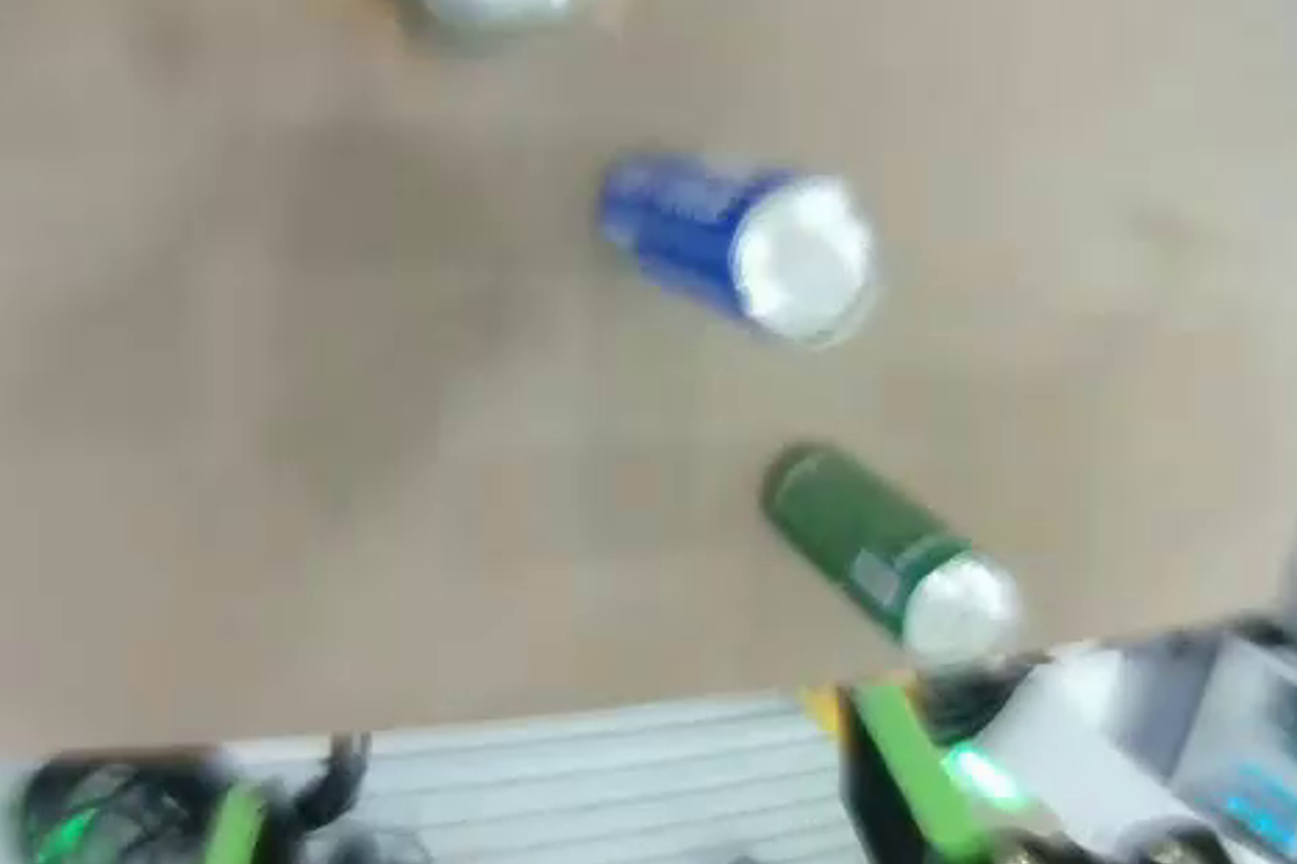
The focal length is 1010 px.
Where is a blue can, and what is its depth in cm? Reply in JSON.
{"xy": [737, 251], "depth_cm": 28.9}
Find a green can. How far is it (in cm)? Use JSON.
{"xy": [890, 557], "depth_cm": 38.2}
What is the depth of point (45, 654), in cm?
40.5
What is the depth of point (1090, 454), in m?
0.541
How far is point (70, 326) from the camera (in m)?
0.364
